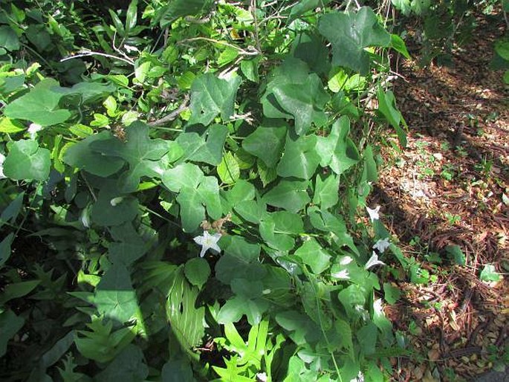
For my depth test, please say which of the green leaf at (185, 314) and the spot at pixel (463, 230) is the farther object. Return JSON.
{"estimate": "spot at pixel (463, 230)"}

For my depth test, please say which of the spot at pixel (290, 296) and the spot at pixel (486, 265) is the farther object. Return JSON.
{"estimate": "spot at pixel (486, 265)"}

How far is the spot at pixel (314, 40) from me, looking through this camera? [m] Return JSON.
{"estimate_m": 1.20}

Please estimate how far the spot at pixel (314, 40) lies from the green leaf at (185, 314). [m] Return JSON.
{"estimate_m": 0.52}

